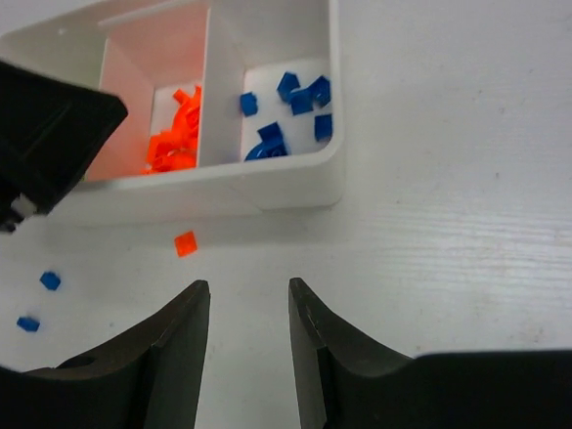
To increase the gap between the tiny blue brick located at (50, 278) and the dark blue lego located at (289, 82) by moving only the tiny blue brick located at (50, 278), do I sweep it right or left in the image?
Left.
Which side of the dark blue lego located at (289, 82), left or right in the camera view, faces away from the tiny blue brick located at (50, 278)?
Right.
